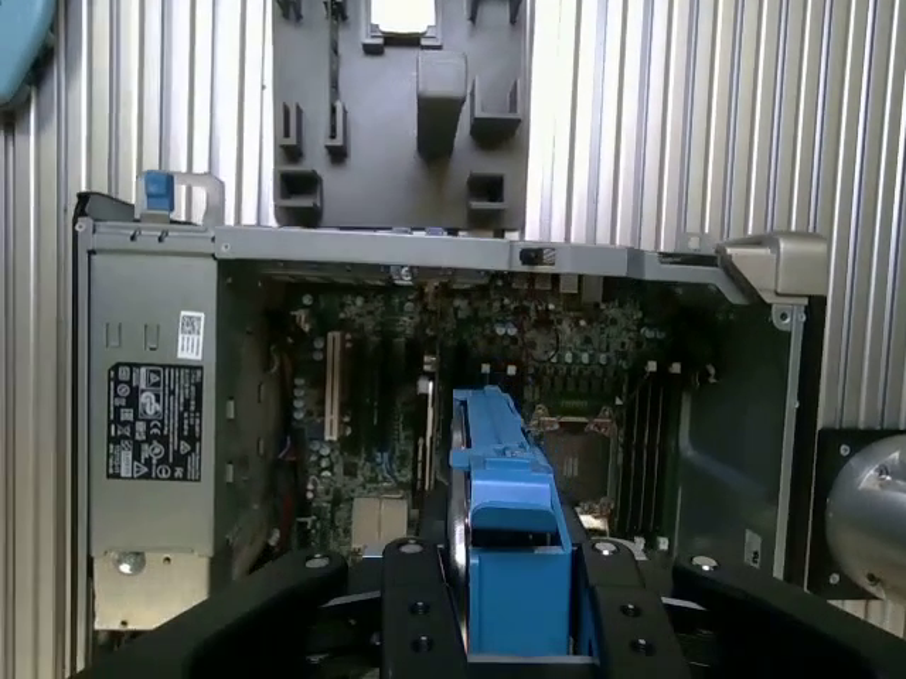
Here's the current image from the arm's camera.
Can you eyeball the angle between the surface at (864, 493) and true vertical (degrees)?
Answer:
19 deg
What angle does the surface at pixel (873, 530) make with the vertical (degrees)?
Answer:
15 deg
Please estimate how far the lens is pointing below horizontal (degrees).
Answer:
86 deg
